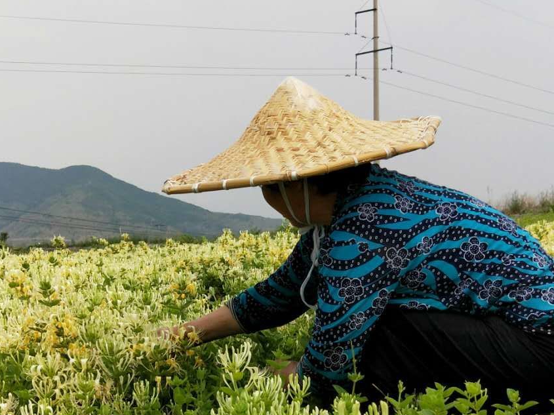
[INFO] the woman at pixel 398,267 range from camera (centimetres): 198
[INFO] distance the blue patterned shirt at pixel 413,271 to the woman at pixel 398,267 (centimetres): 3
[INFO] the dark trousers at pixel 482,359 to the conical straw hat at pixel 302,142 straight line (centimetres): 49
